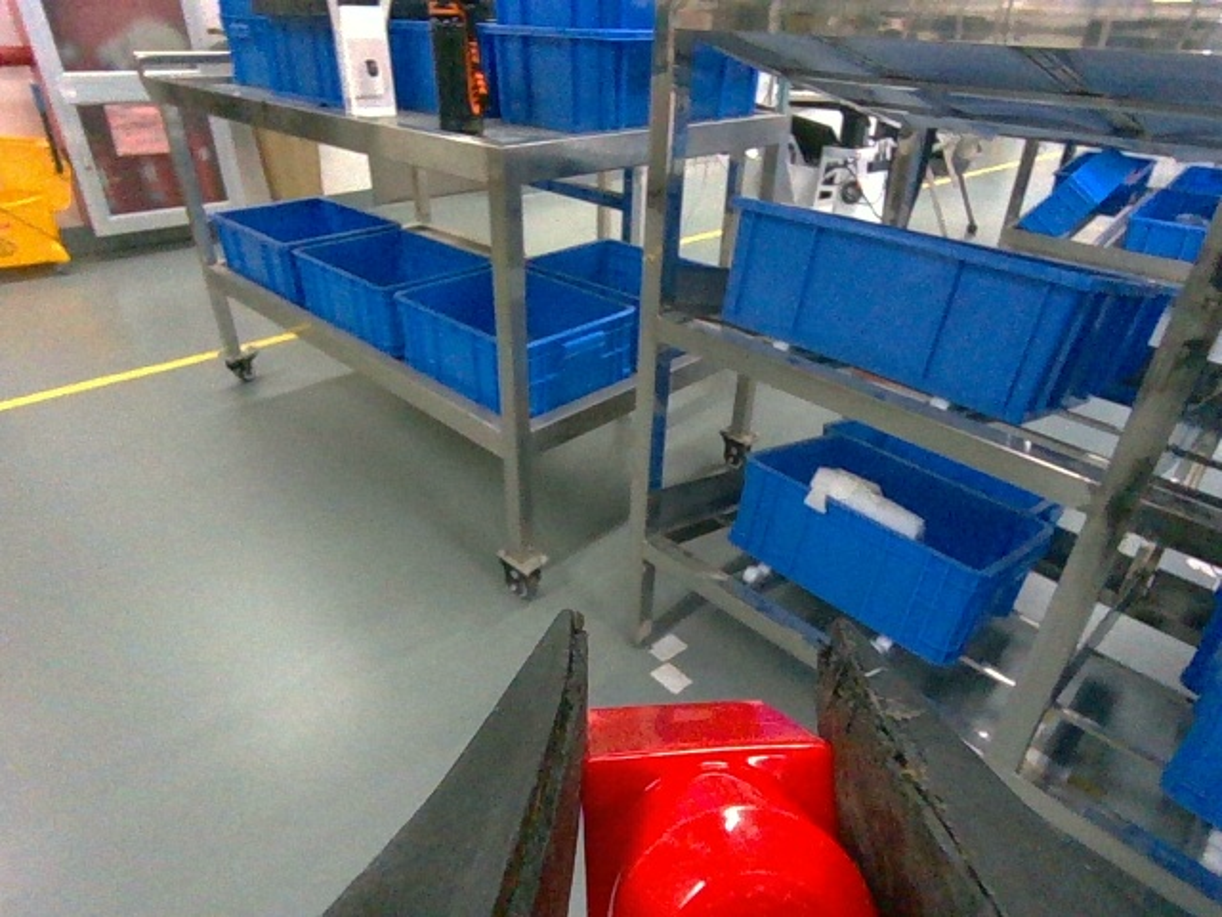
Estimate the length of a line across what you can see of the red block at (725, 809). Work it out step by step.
Real size ~ 2.3 cm
Edge pixels: (581, 809), (835, 809)
Size in pixels = 835 - 581 = 254 px
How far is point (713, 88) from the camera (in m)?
1.524
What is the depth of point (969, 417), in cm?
91.5
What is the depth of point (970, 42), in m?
0.729
